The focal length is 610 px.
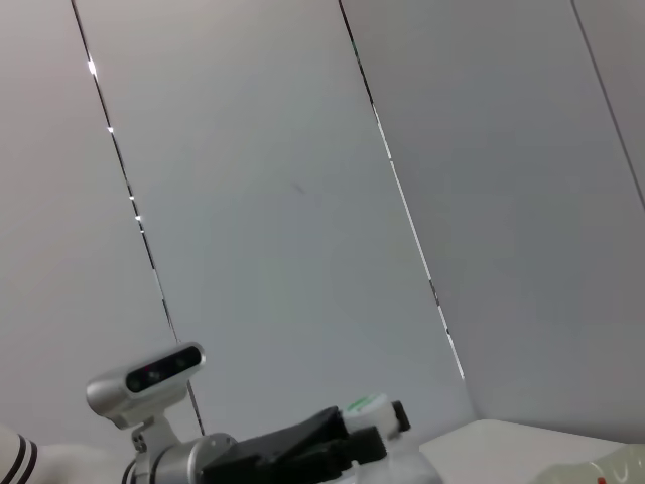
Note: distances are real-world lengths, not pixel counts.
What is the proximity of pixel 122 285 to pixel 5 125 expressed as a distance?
0.250 m

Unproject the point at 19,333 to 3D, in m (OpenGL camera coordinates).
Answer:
(-0.385, -0.112, -0.767)

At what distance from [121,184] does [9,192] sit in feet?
0.438

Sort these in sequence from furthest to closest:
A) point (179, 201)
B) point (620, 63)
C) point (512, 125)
point (179, 201), point (512, 125), point (620, 63)

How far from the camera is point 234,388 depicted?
0.840 metres

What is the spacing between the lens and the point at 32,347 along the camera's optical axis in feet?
2.525

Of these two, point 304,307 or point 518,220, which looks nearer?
point 518,220

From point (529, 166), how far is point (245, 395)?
0.477 metres

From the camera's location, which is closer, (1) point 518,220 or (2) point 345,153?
(1) point 518,220

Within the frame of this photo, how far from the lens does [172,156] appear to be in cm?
84.4

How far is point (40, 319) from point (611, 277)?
67.5 centimetres

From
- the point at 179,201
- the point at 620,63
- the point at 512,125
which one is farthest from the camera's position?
the point at 179,201

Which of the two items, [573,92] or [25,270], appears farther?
[25,270]

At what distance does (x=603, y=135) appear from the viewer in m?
0.609

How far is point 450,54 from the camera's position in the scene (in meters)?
0.766

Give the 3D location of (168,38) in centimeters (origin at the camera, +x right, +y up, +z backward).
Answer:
(-22.4, 28.6, -85.8)

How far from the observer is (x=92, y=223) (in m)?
0.805

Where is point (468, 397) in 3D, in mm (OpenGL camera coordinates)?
(214, -239, -948)

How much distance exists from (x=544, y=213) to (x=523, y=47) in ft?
0.607

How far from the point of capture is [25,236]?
2.558ft

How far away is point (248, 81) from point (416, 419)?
0.558m

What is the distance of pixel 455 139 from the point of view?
0.805 metres

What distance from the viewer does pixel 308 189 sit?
89.8cm
